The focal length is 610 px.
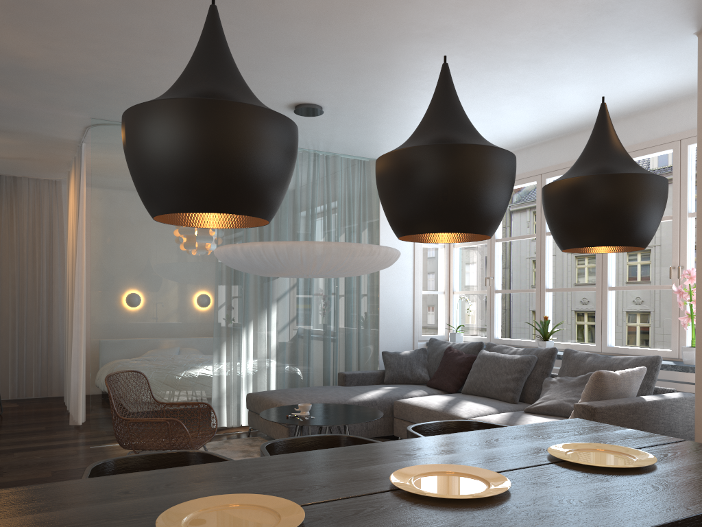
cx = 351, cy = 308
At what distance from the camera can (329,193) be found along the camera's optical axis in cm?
622

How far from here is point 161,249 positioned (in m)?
5.41

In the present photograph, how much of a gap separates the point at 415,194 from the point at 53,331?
23.6 feet

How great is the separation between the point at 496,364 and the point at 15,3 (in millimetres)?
4148

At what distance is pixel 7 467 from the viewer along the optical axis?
14.8 feet

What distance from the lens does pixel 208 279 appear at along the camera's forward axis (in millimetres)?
5618

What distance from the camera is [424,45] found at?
3671mm

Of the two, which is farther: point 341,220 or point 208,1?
point 341,220

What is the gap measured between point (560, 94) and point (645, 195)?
2.90 m

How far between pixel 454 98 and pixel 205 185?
84cm

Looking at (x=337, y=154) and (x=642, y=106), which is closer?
(x=642, y=106)

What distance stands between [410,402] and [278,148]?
12.9ft

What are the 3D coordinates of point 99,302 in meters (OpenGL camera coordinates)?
(-2.14, 0.05, -5.16)

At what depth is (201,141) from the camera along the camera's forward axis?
49.7 inches

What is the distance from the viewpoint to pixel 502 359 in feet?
16.9

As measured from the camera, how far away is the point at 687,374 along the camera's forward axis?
4187 millimetres

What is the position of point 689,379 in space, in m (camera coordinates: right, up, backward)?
(2.33, -0.49, -4.17)

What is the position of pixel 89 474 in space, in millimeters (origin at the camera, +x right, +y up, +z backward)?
(-835, -528, -1936)

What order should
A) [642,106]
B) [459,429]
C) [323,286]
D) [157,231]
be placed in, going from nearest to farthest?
1. [459,429]
2. [642,106]
3. [157,231]
4. [323,286]

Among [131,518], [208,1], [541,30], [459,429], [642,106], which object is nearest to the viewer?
[131,518]

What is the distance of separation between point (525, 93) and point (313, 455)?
3.46 m

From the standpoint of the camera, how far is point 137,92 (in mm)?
4500

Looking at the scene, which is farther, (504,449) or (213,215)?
(504,449)
